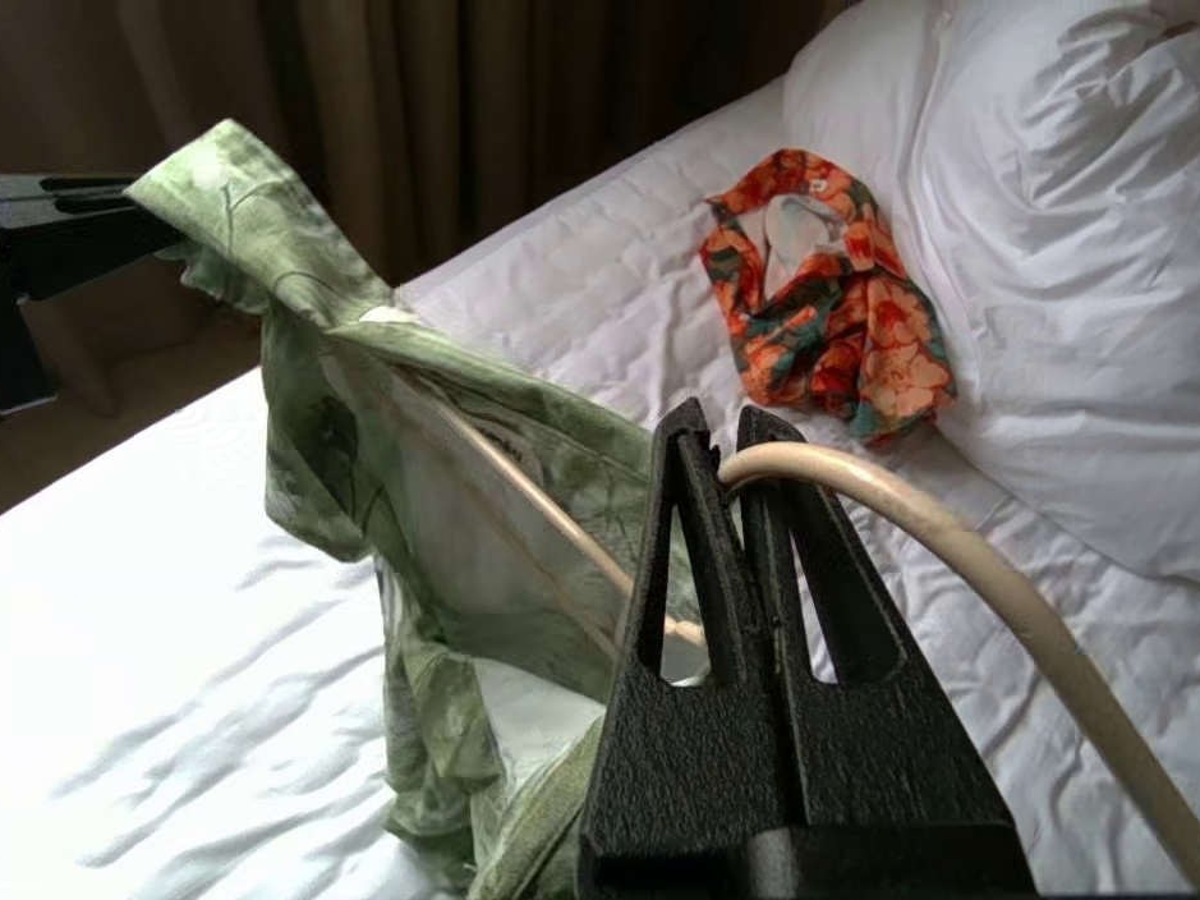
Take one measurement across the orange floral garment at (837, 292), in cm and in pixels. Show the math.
True size ≈ 22.3 cm
Edges: (733, 348), (899, 259)
Size in the image = √((899 − 733)² + (348 − 259)²) = 188 px
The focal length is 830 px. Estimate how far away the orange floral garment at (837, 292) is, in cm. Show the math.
Depth = focal length × true size / size in the image = 830 × 22.3 / 188 = 98.5 cm
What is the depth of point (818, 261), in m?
0.93
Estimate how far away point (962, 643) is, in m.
0.83
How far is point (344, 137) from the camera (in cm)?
137.8
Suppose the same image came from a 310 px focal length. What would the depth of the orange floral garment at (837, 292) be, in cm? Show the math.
Depth = focal length × true size / size in the image = 310 × 22.3 / 188 = 36.8 cm
